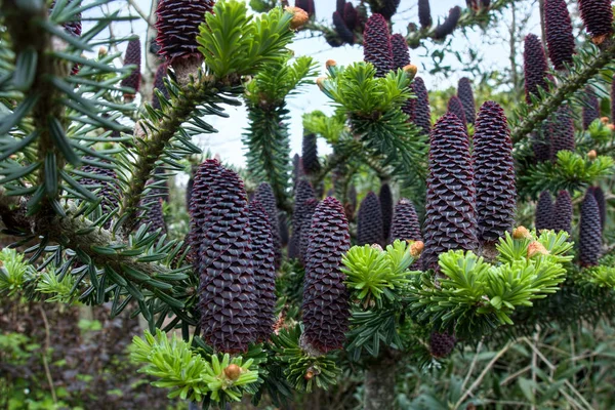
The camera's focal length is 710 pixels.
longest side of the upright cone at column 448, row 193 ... 5 inches
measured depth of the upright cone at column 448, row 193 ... 21 inches
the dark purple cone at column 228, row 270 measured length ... 5 inches
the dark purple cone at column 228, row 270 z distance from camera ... 20 inches
